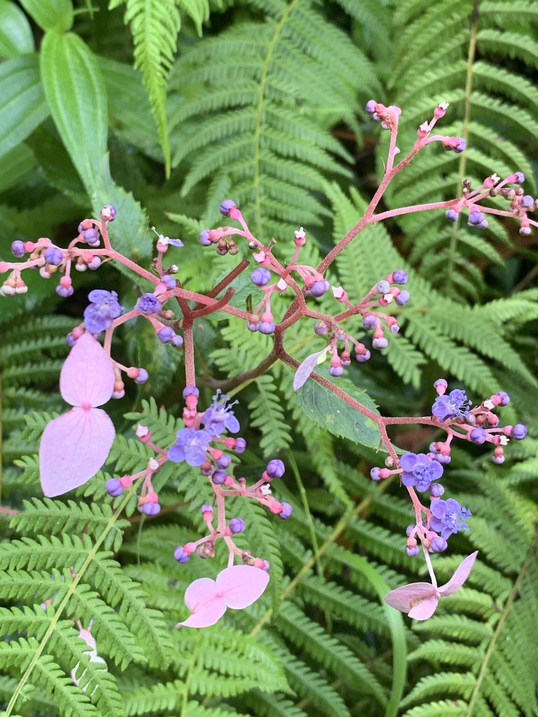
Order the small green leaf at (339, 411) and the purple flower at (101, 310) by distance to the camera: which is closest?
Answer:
purple flower
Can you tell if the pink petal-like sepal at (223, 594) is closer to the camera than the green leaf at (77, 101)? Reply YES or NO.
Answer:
YES
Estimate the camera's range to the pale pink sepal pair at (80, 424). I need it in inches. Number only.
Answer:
9.2
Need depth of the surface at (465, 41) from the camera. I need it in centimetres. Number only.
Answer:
43.5
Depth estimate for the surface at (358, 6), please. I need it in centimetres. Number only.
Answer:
43.8
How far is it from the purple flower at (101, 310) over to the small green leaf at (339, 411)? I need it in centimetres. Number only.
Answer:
8.0
